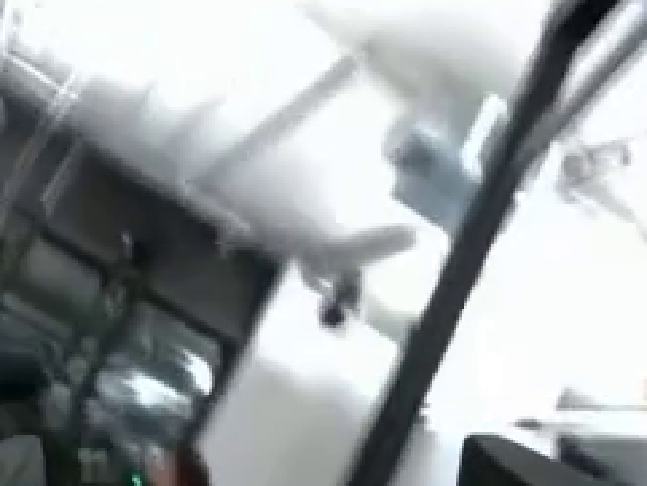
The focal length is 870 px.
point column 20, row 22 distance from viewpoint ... 3.74 m
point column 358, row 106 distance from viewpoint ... 3.35 m
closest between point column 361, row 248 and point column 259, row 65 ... point column 259, row 65
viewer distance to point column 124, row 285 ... 4.80 m
